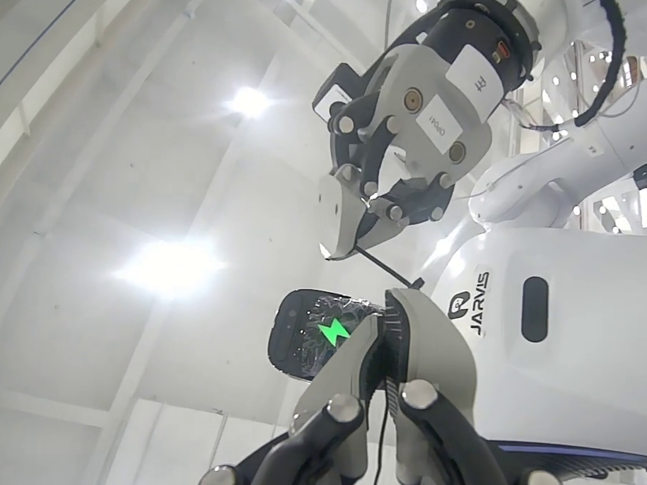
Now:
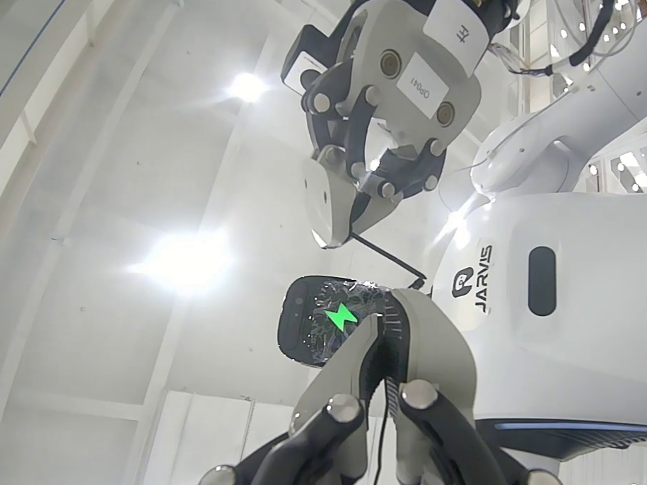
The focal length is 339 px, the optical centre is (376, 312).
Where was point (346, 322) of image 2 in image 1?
[339, 337]
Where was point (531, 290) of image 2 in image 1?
[524, 317]
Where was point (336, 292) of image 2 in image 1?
[330, 307]
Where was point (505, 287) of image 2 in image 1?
[500, 312]
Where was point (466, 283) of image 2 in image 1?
[462, 306]
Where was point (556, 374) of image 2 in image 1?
[547, 399]
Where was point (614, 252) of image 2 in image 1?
[605, 286]
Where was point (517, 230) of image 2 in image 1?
[513, 260]
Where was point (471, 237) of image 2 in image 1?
[467, 263]
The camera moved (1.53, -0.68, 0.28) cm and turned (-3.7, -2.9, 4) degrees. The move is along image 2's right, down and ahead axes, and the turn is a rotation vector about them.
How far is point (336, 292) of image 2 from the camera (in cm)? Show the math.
Same point in image 1: (330, 307)
Lens distortion: small
With the camera's turn undone = (330, 307) rotated by (3.7, 2.9, -4) degrees = (346, 288)
Disparity in x = 346 - 336 = 10 px
Pixels from centre = 346 - 376 = -30 px
Depth = (focal length * move right - pixels from centre * move ahead) / disparity = (339 * 1.53 - (-30) * 0.28) / 10 = (518.67 - (-8.4)) / 10 = 527.07 / 10 = 52.7 cm
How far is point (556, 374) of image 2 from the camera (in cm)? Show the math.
Same point in image 1: (547, 399)
Lens distortion: small
With the camera's turn undone = (547, 399) rotated by (3.7, 2.9, -4) degrees = (572, 365)
Disparity in x = 572 - 556 = 16 px
Pixels from centre = 572 - 376 = 196 px
Depth = (focal length * move right - pixels from centre * move ahead) / disparity = (339 * 1.53 - 196 * 0.28) / 16 = (518.67 - 54.88) / 16 = 463.79 / 16 = 29.0 cm
